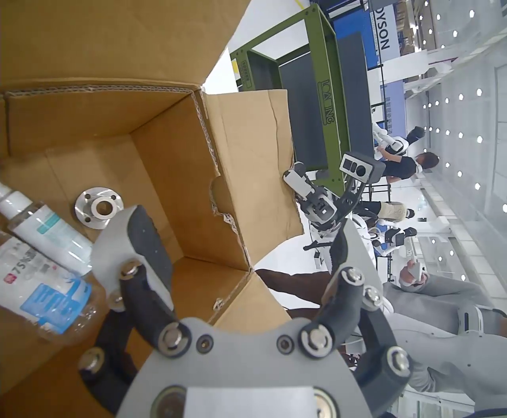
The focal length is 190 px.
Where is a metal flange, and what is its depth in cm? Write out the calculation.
Location: (98, 206)
Edge pixels: (81, 222), (112, 189)
Size in pixels = √((112 - 81)² + (222 - 189)²) = 45 px
Physical size ≈ 5.6 cm
Distance = focal length × physical size / size in pixels = 190 × 5.6 / 45 = 23.6 cm
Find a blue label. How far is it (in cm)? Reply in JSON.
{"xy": [41, 287], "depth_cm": 15.6}
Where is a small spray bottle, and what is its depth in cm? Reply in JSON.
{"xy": [44, 225], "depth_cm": 17.3}
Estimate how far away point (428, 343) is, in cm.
43.2
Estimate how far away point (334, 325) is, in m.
0.063
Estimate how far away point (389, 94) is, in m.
4.638
